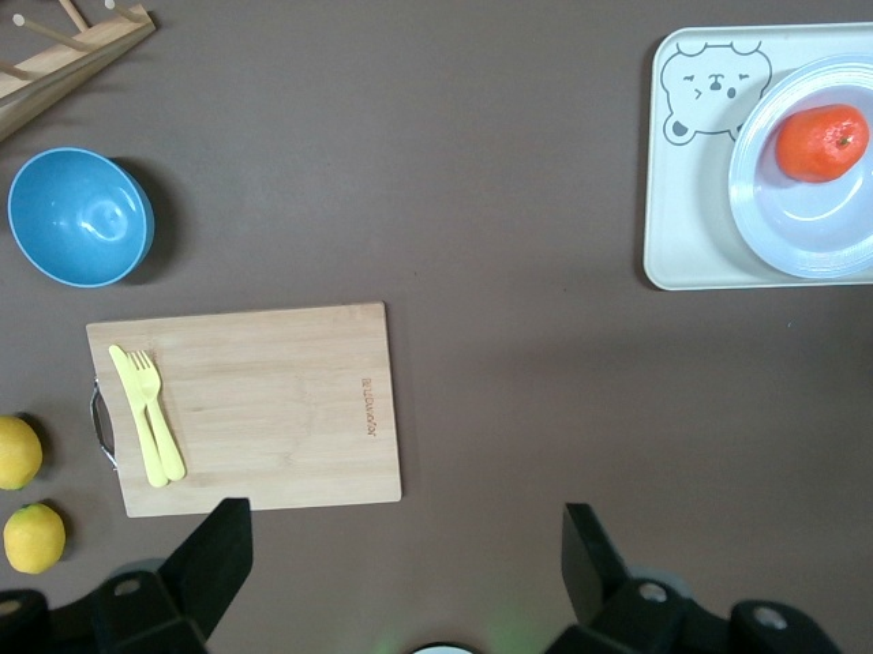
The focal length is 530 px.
| the plate @ x=810, y=230 depth (from camera) | 57.7 centimetres |
| the orange @ x=823, y=142 depth value | 51.3 centimetres |
| Distance (the orange @ x=823, y=142, the cutting board @ x=277, y=398) | 62.4 centimetres |
| the cutting board @ x=277, y=398 estimated length | 32.4 centimetres |
